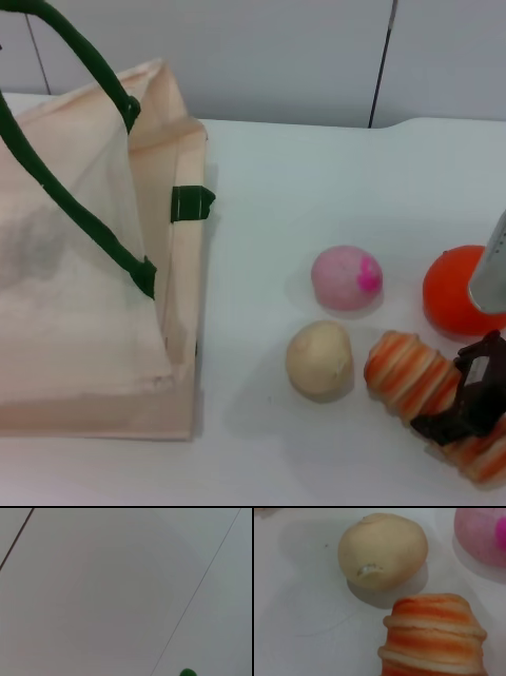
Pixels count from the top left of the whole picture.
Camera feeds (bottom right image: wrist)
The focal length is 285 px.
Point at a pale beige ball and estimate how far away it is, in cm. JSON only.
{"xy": [382, 551], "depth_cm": 17.8}
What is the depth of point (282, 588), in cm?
22.3
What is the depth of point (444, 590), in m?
0.209
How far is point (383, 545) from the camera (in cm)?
17.8
